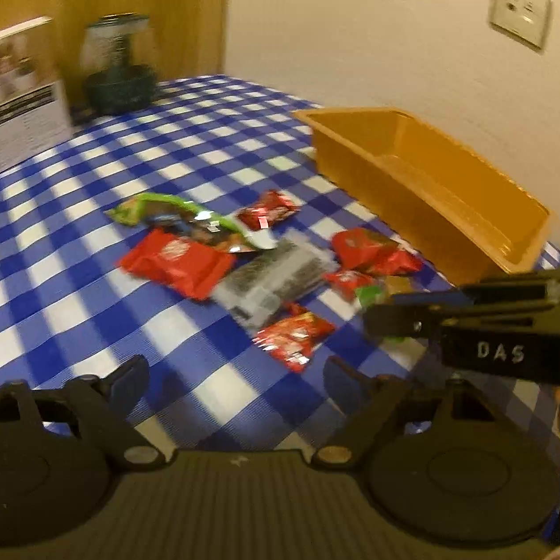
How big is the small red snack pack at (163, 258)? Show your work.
Physical size: about 6.6 cm
Edge pixels: (133, 248), (220, 279)
Size in pixels = sqrt((220 - 133)^2 + (279 - 248)^2) = 92 px
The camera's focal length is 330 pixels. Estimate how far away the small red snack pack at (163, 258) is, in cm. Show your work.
Distance from the camera = focal length * physical size / size in pixels = 330 * 6.6 / 92 = 23.7 cm
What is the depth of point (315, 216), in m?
0.298
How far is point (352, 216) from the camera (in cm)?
30.2
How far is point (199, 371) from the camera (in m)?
0.189
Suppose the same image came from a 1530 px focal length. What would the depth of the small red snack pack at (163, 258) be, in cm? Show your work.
Distance from the camera = focal length * physical size / size in pixels = 1530 * 6.6 / 92 = 109.8 cm
